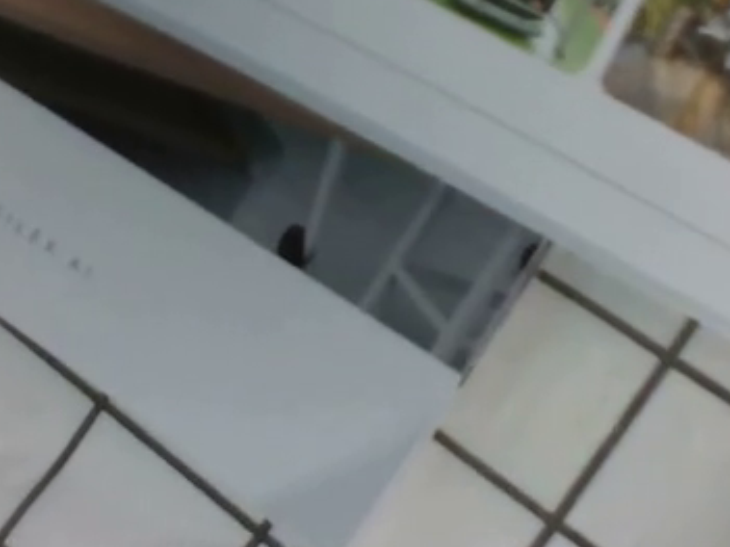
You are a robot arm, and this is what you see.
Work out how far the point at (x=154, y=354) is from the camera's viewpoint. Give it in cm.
28.3 cm
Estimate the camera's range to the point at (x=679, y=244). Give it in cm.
25.6 cm
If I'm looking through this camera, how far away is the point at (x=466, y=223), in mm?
274 mm
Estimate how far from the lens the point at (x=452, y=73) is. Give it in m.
0.269 m
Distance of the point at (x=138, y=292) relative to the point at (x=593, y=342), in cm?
10.3 cm
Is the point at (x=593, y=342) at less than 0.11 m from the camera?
No
